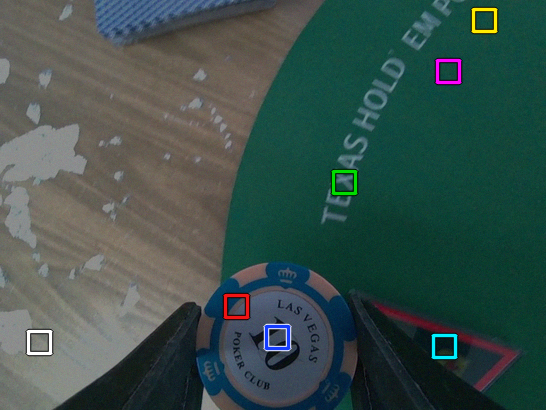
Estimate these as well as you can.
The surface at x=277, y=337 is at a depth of 8.0 cm.
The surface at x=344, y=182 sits 15.1 cm from the camera.
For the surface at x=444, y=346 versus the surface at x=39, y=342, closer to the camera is the surface at x=444, y=346.
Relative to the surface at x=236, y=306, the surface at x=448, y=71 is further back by 7.5 cm.
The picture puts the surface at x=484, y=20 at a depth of 16.1 cm.
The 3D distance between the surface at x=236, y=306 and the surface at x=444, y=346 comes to 9.2 cm.
